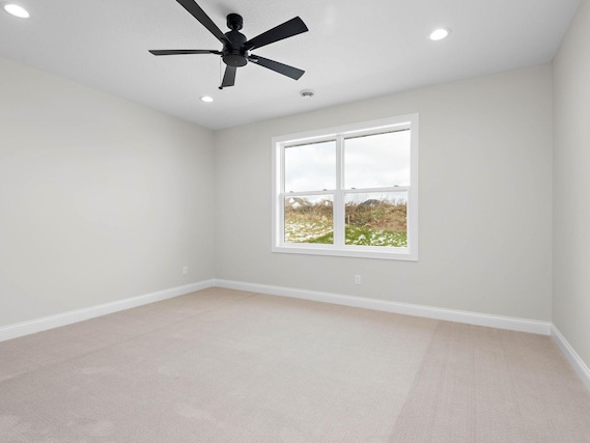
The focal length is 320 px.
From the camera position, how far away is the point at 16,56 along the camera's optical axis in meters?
3.03

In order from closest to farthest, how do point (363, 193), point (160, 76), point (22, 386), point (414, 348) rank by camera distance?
point (22, 386) < point (414, 348) < point (160, 76) < point (363, 193)

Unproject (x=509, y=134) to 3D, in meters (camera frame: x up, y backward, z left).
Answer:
(0.90, -3.25, -2.21)

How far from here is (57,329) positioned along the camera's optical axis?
3.35 metres

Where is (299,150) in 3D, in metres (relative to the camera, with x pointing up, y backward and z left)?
(1.07, -4.82, -0.07)

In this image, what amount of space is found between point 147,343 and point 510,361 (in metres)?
3.10

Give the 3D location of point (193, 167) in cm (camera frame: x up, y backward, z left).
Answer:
(87, -512, 163)

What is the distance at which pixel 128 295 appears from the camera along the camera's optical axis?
416 cm

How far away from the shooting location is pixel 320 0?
225 cm

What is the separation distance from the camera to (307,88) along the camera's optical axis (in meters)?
3.75

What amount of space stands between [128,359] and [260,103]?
3.26m

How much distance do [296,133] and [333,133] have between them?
0.59 metres

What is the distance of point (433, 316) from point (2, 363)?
4.05m

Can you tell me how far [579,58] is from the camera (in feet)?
7.56

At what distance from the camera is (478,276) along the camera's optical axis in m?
3.41

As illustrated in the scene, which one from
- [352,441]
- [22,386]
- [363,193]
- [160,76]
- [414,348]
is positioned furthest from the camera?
[363,193]

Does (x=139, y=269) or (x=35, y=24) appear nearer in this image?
(x=35, y=24)

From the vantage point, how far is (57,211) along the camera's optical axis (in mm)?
3453

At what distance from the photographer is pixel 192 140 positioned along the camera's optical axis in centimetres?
511

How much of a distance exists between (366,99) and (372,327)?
278 cm

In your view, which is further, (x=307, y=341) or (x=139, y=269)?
(x=139, y=269)

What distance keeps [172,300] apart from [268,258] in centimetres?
148

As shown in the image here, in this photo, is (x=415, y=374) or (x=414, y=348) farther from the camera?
(x=414, y=348)
